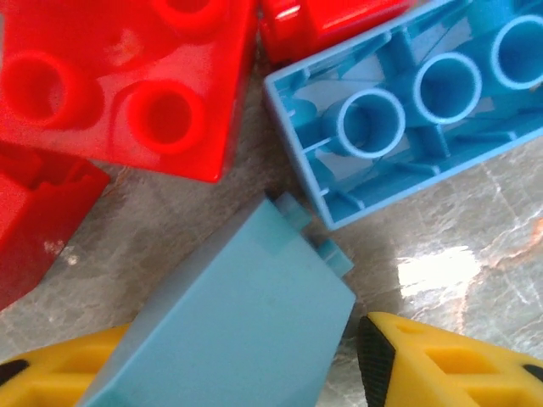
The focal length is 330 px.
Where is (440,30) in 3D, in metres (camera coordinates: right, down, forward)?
(0.040, -0.040, 0.077)

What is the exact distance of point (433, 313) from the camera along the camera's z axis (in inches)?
3.76

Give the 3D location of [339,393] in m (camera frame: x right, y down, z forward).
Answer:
(0.022, 0.056, 0.099)

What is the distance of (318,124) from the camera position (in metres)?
0.080

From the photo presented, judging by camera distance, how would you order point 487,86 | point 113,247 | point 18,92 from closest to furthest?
point 18,92 < point 487,86 < point 113,247

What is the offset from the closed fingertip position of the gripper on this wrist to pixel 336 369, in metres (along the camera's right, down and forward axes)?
(0.019, 0.014, 0.004)

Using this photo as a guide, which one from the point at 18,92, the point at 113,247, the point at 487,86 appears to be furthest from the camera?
the point at 113,247

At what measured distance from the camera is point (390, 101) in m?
0.063

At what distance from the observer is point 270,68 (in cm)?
8.2

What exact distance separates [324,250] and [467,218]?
0.042 metres

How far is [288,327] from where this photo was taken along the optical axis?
6.3 centimetres

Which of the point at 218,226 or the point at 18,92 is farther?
the point at 218,226

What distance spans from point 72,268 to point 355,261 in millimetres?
77

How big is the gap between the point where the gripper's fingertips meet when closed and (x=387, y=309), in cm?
3.3

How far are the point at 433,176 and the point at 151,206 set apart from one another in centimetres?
6.7

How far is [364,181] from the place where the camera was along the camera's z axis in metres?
0.084

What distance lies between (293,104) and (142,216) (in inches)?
1.88

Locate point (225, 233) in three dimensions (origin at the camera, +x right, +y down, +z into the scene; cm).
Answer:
(-0.9, 0.6, 7.1)

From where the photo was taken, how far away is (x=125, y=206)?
0.284 ft

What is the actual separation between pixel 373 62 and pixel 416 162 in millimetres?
26

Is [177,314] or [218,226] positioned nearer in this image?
[177,314]

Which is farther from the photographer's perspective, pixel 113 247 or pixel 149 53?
pixel 113 247

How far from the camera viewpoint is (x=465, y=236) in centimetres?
9.2

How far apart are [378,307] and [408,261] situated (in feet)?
0.051

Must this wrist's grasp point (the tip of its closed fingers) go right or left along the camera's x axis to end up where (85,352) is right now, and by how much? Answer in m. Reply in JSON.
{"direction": "left", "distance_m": 0.039}

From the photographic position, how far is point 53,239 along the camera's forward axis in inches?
2.99
